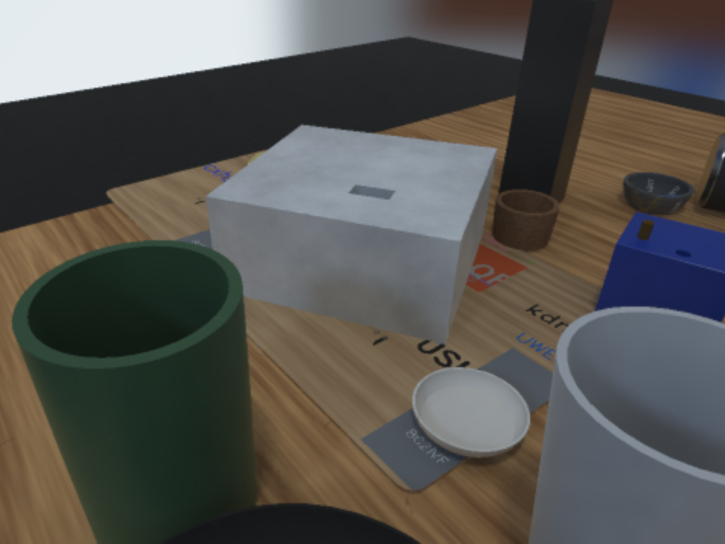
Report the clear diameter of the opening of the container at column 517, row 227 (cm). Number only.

3.9

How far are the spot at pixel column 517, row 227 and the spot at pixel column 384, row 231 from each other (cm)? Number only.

15.8

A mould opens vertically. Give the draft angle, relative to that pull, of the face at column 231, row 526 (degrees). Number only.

12

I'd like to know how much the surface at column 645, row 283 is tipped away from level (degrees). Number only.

90

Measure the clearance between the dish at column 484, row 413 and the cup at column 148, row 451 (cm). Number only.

8.2

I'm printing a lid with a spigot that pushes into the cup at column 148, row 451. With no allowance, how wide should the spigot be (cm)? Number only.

6.8

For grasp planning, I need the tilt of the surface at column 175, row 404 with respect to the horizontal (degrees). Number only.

89

